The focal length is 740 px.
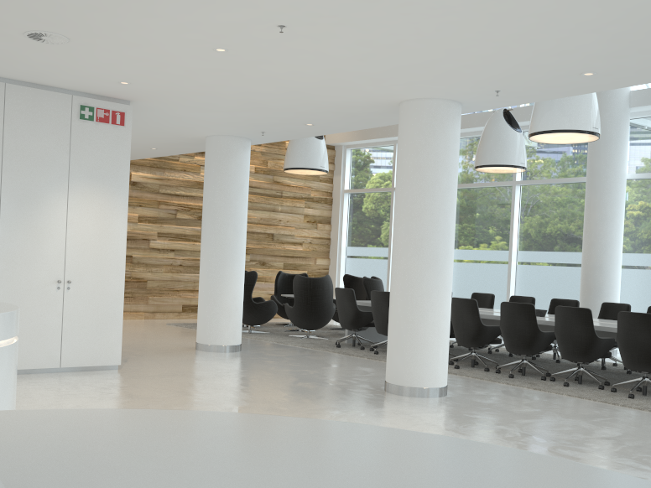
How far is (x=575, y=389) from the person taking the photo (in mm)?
8736

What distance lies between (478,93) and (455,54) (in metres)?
1.39

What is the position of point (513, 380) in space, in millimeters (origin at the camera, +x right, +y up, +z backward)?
(2333, -1693, -9241)

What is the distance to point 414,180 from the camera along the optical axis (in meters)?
7.80

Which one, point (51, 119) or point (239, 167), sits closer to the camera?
point (51, 119)

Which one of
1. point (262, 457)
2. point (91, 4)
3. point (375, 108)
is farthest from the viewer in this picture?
point (375, 108)

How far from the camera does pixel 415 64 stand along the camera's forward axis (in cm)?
653

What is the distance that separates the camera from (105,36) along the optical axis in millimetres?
6089

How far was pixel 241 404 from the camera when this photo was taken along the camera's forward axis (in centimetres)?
680

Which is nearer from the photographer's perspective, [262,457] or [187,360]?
[262,457]

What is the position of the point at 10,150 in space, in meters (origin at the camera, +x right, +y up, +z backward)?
(-3.28, 0.97, -7.70)

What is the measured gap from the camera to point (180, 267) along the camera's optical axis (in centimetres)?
1591

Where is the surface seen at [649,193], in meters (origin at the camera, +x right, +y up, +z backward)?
(5.69, 0.88, -13.31)

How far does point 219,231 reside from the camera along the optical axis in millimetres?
10579

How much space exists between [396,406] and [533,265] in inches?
338

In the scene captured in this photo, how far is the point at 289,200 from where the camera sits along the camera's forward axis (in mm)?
17731

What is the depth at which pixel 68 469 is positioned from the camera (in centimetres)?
114

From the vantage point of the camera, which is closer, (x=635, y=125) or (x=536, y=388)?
(x=536, y=388)

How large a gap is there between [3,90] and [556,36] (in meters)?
5.43

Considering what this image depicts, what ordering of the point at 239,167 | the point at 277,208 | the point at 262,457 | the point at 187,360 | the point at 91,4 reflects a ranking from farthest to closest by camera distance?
the point at 277,208
the point at 239,167
the point at 187,360
the point at 91,4
the point at 262,457

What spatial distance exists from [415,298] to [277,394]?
1734 millimetres

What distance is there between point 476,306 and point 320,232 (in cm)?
883

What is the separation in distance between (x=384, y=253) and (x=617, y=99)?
21.3 ft
